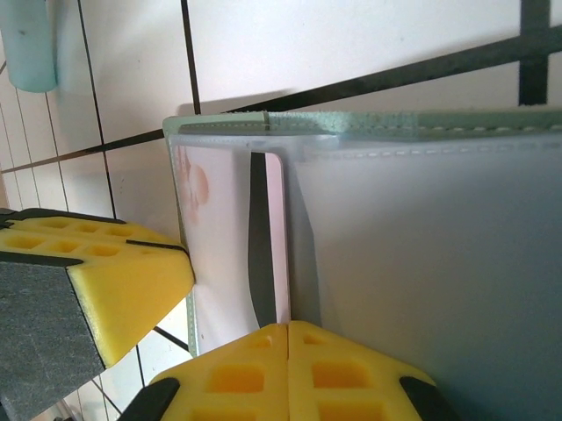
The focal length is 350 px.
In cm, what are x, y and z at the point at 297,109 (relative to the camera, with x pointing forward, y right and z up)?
(9.2, 0.4, 2.8)

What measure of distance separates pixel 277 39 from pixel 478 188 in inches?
2.58

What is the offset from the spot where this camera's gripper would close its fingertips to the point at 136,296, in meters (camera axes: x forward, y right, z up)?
(0.019, -0.049, 0.008)

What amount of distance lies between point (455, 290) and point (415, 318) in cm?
1.1

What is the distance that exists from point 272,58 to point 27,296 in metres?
0.096

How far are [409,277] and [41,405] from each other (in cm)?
11.7

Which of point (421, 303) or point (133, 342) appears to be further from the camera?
point (133, 342)

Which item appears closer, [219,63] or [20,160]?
[219,63]

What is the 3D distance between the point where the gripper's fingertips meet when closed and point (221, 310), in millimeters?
31

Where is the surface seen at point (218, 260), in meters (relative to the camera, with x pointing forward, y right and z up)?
(0.109, -0.020, -0.014)

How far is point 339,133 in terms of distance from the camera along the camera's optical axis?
0.076 metres

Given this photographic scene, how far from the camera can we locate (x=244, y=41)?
0.333 ft

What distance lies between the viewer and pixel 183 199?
0.121 m

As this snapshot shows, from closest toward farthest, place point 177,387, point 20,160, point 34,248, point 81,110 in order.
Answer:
point 177,387
point 34,248
point 81,110
point 20,160

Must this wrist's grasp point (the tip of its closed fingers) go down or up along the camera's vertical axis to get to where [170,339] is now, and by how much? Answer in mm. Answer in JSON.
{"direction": "down", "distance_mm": 30}

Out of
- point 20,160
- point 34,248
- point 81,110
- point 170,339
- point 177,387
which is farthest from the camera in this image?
point 20,160

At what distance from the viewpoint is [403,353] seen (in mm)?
72

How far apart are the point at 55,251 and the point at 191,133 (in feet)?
0.195

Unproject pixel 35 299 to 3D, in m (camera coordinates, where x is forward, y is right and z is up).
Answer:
(0.099, -0.070, -0.025)

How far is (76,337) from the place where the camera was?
4.07 inches

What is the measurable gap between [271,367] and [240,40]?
0.294 feet

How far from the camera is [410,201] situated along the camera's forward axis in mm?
63

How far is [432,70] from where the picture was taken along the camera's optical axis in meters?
0.067

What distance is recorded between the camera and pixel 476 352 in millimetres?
61

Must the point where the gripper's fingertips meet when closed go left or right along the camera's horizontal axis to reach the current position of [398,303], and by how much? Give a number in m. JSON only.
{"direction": "right", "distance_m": 0.021}

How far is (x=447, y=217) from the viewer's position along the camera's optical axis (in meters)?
0.059

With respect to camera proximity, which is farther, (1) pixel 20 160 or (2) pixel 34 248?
(1) pixel 20 160
